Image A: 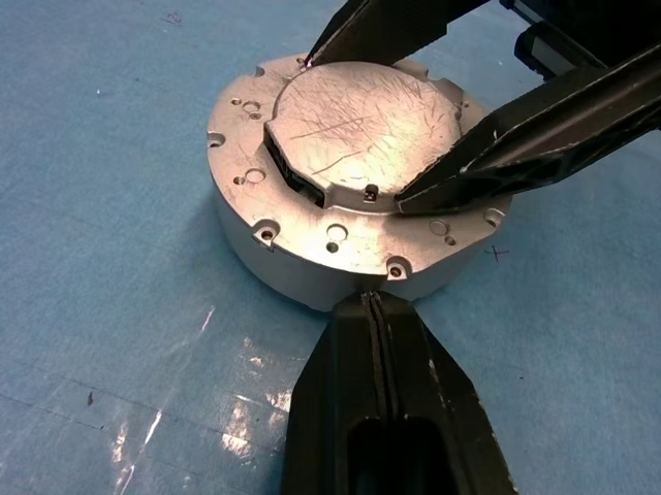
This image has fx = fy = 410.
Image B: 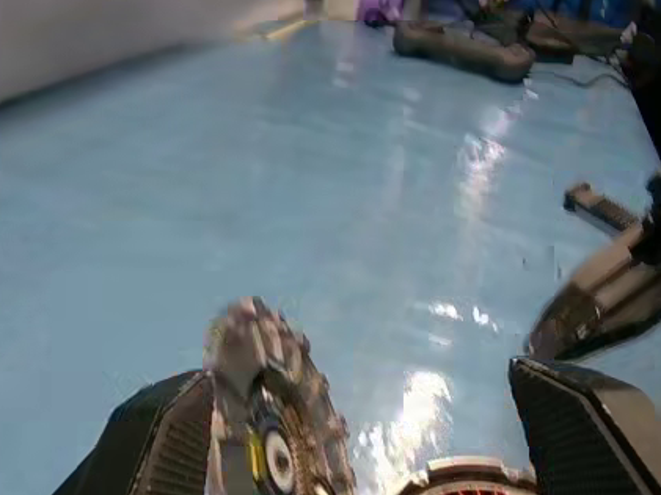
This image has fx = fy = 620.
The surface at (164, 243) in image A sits 12.9 centimetres from the camera.
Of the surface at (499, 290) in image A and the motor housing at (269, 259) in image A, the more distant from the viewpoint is the surface at (499, 290) in image A.
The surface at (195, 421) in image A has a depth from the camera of 10.5 centimetres.
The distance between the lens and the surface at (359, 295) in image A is 9.3 centimetres.
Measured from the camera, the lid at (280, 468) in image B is 16.1 centimetres away.
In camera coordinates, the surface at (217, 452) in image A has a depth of 10.3 centimetres.
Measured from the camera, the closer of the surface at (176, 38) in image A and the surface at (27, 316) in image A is the surface at (27, 316) in image A.
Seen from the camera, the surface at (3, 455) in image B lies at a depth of 22.5 centimetres.
